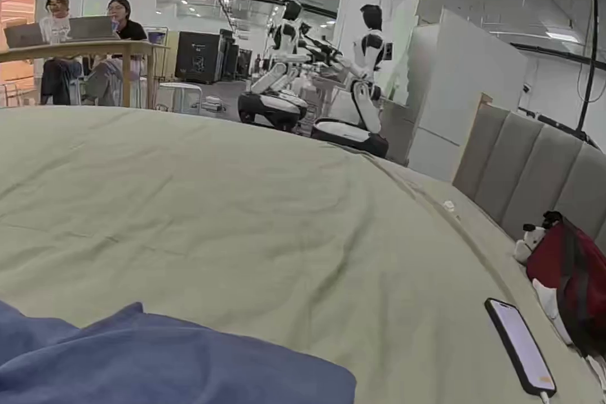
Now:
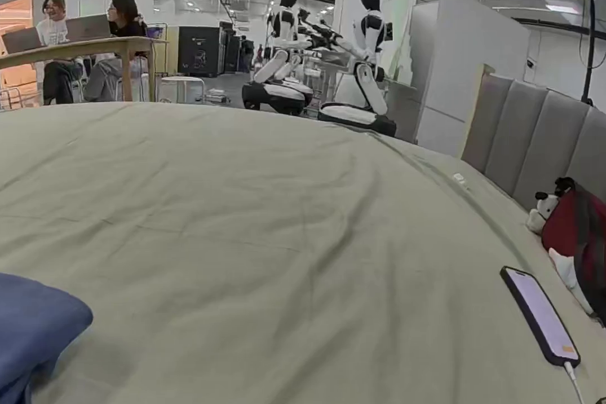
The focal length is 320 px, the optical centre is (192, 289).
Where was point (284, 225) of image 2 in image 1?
[284, 252]
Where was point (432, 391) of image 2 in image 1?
out of view
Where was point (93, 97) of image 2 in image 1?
[93, 100]
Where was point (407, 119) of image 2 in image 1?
[400, 138]
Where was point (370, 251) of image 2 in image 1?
[364, 281]
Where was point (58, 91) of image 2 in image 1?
[56, 89]
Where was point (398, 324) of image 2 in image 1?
[388, 354]
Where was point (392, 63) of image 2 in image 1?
[389, 83]
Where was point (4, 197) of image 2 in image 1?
[7, 204]
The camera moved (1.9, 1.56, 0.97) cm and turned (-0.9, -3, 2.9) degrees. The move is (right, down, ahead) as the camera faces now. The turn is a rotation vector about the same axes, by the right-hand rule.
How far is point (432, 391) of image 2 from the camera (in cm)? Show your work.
In image 1: out of view, so can't triangulate
Depth by eye ≈ 17.5 cm
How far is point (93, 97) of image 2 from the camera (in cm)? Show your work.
In image 1: (93, 100)
Lens distortion: too large to triangulate
Depth by eye ≈ 217.5 cm
